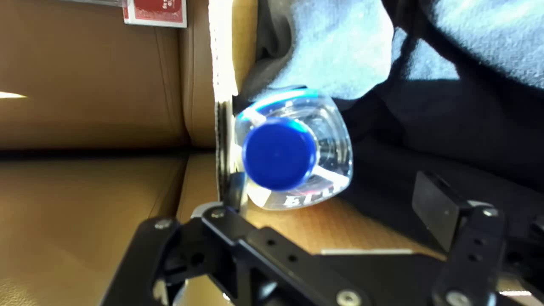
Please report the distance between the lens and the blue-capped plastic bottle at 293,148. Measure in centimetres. 13.7
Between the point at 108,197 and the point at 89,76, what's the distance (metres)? 0.149
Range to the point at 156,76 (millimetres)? 391
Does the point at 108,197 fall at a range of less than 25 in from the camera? yes
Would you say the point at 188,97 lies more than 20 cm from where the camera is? yes
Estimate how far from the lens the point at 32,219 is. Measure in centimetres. 27.7
